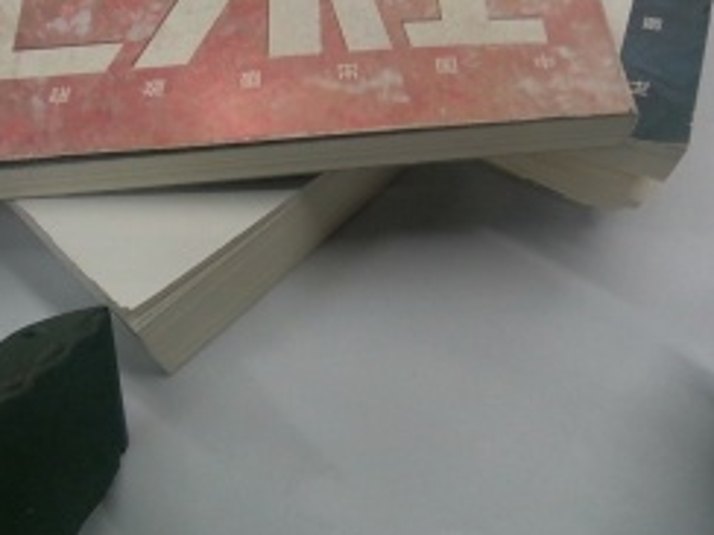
Query: I want to know how far the red magazine seen at (182,42) is from the camera.
Result: 9.1 cm.
Query: distance from the red magazine seen at (182,42) to the point at (440,4)?
Result: 3.7 cm.
Query: What's the z-distance of the dark-edged book seen at (671,30) from the camera?
Result: 9.8 cm.
Query: Please tell me the depth of the white book seen at (182,255) as seen from the camera.
Result: 8.7 cm.
